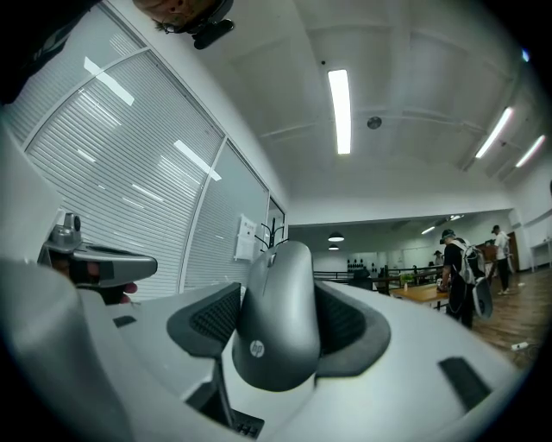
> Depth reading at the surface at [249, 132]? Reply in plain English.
Depth: 5.2 feet.
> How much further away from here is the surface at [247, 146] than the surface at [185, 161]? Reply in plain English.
2.5 feet more distance.
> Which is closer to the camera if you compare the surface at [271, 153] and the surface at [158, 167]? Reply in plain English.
The surface at [158, 167] is closer to the camera.
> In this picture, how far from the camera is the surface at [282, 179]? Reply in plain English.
Roughly 8.7 feet.
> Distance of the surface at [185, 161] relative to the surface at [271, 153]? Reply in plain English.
It's about 5.6 feet.
